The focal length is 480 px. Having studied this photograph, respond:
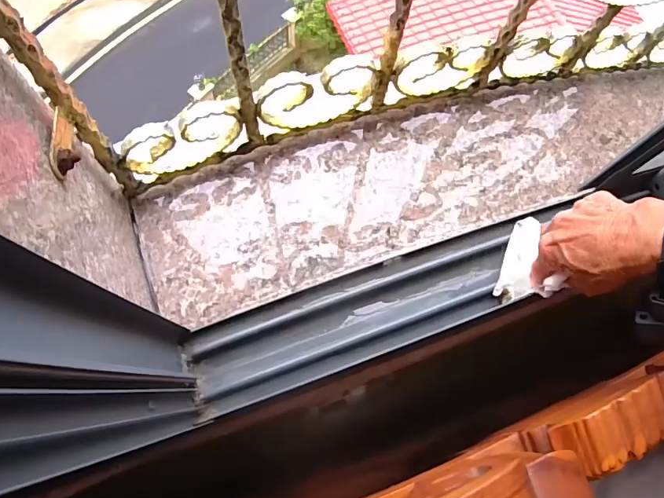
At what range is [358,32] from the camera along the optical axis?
21.329 ft

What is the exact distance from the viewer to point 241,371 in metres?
0.38

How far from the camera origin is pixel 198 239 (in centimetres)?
43.6

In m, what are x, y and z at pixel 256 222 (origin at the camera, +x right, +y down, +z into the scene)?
(-0.069, -0.026, 0.443)

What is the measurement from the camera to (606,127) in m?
0.50

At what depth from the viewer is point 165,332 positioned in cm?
36.8

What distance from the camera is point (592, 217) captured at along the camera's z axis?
0.30 meters

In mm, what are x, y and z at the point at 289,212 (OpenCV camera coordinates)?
(-39, -34, 445)

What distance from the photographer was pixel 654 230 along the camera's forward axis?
24.4cm

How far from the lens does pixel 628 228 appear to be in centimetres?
26.3

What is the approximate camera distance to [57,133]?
270mm
